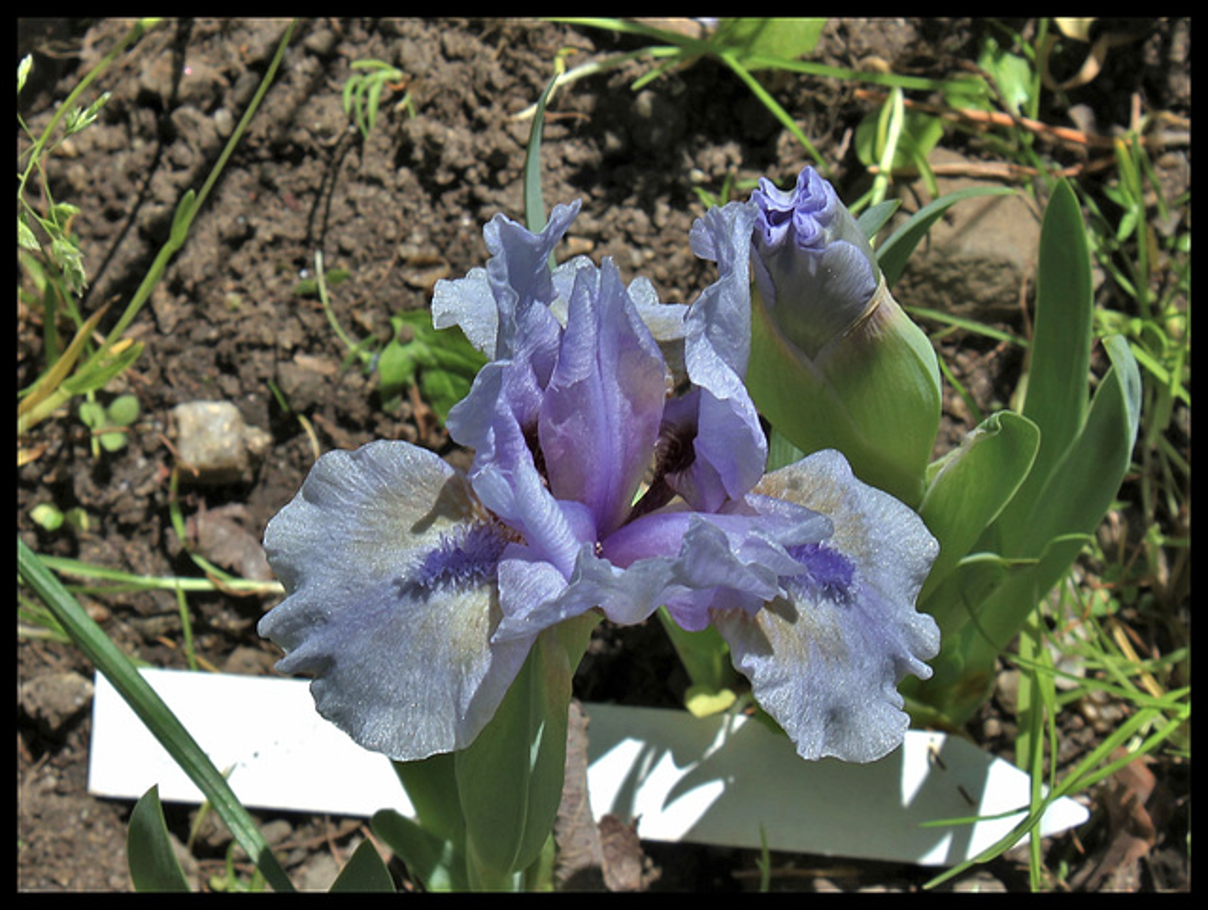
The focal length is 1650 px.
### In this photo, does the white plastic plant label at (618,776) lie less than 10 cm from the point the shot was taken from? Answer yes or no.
No.

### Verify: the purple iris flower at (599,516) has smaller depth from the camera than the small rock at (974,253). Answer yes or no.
Yes.

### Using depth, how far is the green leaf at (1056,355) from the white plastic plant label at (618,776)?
It comes to 8.2 cm.

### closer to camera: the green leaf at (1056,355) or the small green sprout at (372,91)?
The nearer one is the green leaf.

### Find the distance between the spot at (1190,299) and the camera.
Looks like 24.4 cm.

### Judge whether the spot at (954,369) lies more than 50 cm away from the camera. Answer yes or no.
No.

